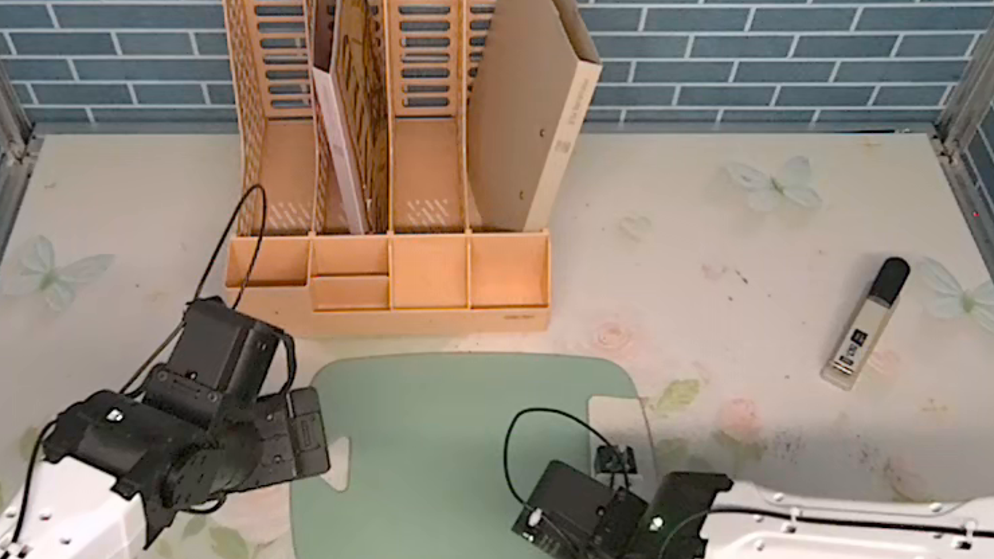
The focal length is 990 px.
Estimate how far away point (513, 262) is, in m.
1.025
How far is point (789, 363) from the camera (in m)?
1.025
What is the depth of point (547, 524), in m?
0.694
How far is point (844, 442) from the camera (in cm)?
96.9
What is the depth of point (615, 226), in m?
1.142
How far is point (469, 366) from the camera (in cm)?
102.7
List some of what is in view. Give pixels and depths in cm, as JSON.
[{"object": "wooden file organizer", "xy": [351, 114], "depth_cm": 92.4}, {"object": "book in organizer", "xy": [348, 96], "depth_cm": 91.1}]
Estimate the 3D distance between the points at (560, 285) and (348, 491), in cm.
32.4
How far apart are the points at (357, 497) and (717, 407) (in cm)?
36.8
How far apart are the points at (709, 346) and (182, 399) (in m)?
0.608
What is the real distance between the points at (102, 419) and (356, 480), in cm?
41.2
